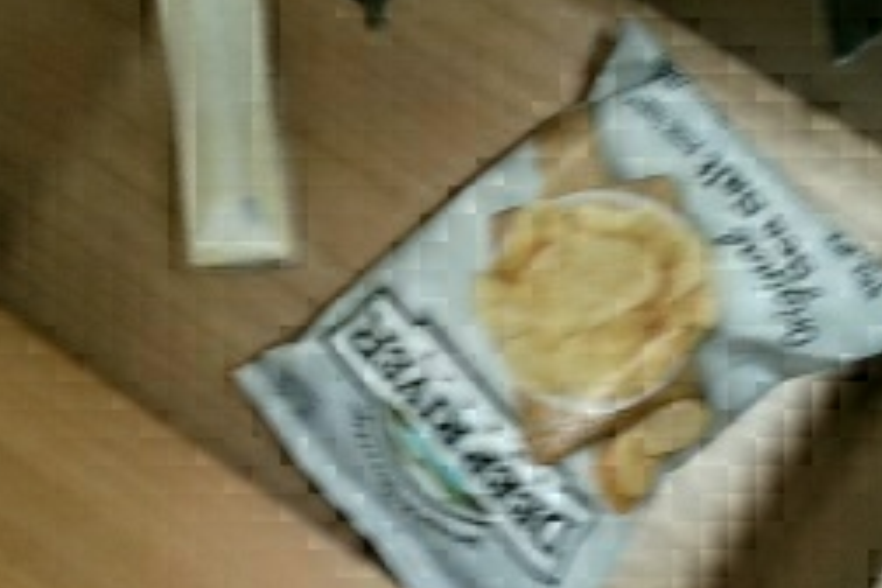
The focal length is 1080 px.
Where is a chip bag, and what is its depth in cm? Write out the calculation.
Position in the image: (628, 285)
Endpoints: (371, 542), (776, 176)
Size in the image = √((776 − 371)² + (542 − 176)²) = 546 px
True size ≈ 16.4 cm
Depth = focal length × true size ÷ size in the image = 1080 × 16.4 ÷ 546 = 32.4 cm
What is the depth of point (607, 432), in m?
0.32
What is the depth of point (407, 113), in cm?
36.8
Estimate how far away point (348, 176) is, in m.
0.37
